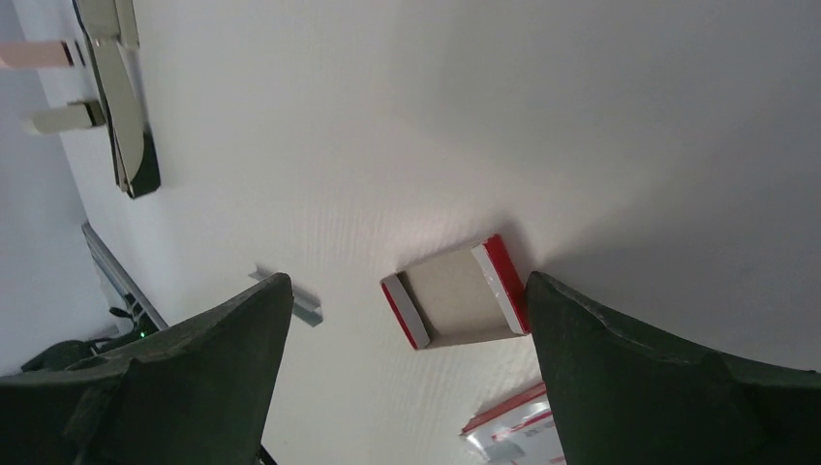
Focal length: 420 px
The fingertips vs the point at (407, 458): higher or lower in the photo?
higher
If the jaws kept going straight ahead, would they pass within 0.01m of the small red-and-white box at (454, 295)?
no
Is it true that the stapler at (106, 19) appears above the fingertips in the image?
yes
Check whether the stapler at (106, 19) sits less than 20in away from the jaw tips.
yes
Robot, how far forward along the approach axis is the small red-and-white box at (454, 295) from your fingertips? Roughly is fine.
approx. 1cm
